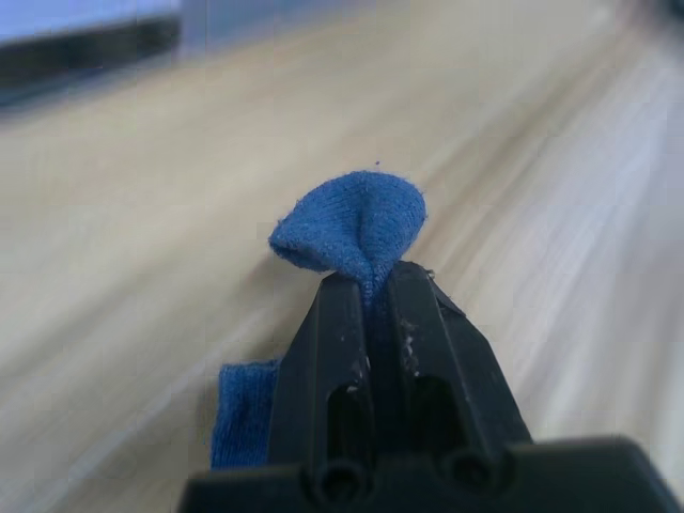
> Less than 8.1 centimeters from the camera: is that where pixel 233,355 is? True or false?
false
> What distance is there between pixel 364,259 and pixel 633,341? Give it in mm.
Somewhere around 152 millimeters.
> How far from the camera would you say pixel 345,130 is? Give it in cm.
Estimated at 17.6 centimeters.
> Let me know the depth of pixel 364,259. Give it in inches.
Looks like 3.6 inches.
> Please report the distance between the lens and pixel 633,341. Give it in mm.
The camera is 178 millimeters from pixel 633,341.
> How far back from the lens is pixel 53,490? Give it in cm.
Roughly 9.2 centimeters from the viewpoint.
